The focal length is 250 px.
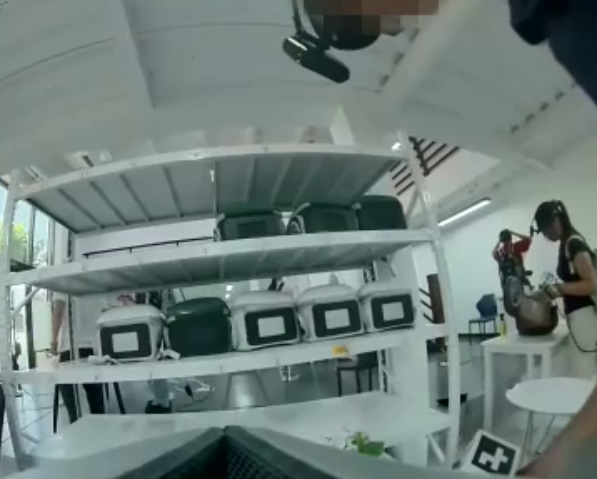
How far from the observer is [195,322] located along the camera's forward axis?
919mm

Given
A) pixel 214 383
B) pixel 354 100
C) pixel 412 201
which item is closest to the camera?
pixel 412 201

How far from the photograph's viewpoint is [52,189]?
2.565ft

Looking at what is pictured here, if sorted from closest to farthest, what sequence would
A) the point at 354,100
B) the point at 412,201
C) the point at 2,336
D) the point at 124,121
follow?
the point at 2,336, the point at 412,201, the point at 124,121, the point at 354,100

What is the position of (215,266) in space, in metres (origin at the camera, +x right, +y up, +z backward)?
(-0.376, -0.115, -1.114)

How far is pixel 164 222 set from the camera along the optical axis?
1441 mm

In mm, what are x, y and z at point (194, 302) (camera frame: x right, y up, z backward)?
(-434, -259, -969)

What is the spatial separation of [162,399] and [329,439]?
226.8cm

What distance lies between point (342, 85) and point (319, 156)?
52.11 inches

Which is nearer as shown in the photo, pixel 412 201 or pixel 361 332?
pixel 361 332

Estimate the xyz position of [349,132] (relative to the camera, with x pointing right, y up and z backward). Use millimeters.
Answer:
(385, 776, -1905)

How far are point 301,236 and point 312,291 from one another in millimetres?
276

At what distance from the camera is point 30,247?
375.3 centimetres

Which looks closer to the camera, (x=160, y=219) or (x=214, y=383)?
(x=160, y=219)

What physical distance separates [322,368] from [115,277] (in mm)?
3802

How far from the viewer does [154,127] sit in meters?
1.61

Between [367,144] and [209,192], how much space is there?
1.22m

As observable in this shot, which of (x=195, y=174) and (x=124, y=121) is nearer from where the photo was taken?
(x=195, y=174)

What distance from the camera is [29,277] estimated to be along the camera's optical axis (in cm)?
61.3

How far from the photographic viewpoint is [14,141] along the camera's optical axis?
1185mm

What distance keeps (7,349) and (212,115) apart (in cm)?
188.5

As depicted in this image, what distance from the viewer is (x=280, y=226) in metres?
1.12

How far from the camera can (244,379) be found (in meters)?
3.23
